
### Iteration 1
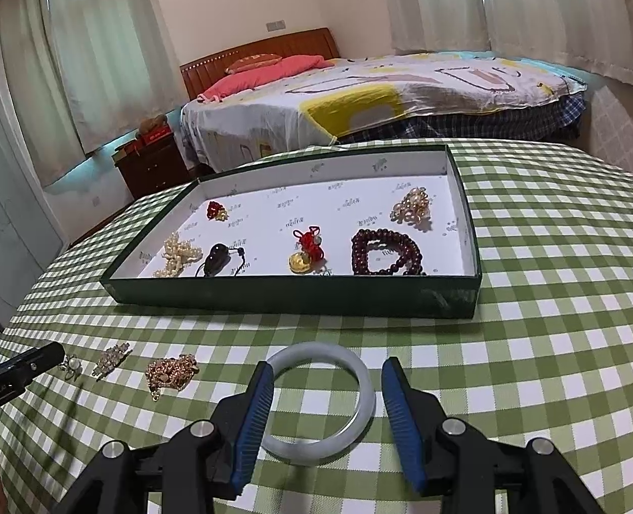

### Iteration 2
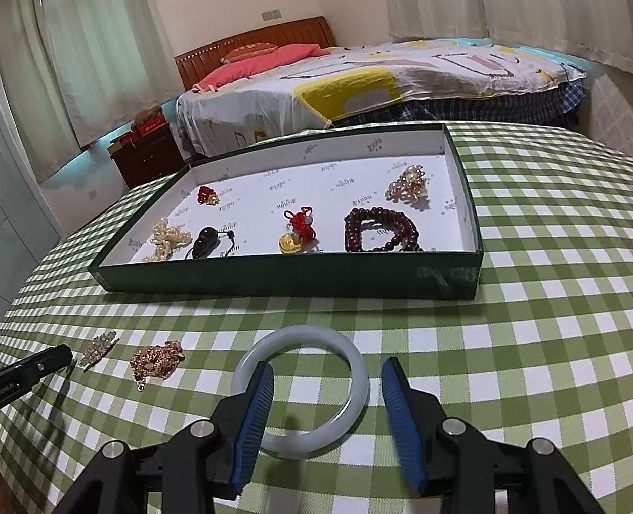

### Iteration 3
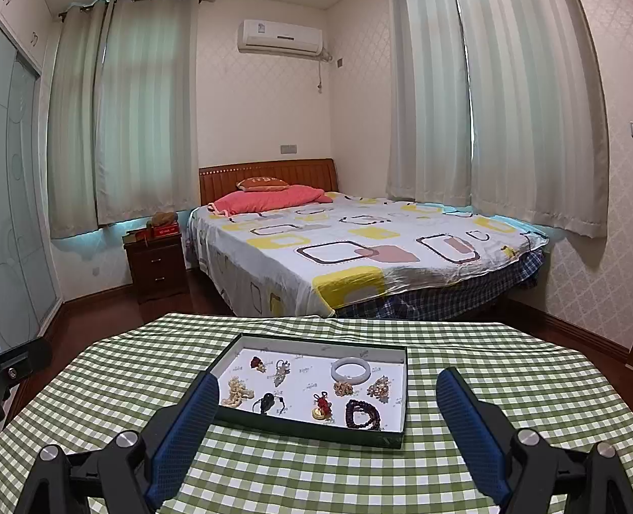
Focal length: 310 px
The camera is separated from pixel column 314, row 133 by 300.6 cm.
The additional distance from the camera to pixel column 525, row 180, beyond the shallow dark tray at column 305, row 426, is 102.0 cm.
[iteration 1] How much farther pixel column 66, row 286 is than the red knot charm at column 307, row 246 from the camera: 12.2 cm.
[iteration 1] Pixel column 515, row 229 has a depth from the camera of 22.1 cm.
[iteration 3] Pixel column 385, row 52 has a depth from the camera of 217.4 cm.
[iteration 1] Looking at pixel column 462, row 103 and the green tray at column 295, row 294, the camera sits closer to the green tray at column 295, row 294.
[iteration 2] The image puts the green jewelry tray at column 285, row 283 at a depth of 18.4 cm.
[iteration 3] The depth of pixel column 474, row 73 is 151.8 cm.
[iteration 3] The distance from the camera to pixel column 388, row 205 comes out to 216.9 cm.
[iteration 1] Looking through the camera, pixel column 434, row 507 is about 9.1 cm away.
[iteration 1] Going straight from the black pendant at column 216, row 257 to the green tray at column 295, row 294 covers 11.1 cm.
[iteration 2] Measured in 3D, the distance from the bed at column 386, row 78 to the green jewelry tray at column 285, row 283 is 53.8 cm.
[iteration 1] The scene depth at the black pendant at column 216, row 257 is 26.7 cm.
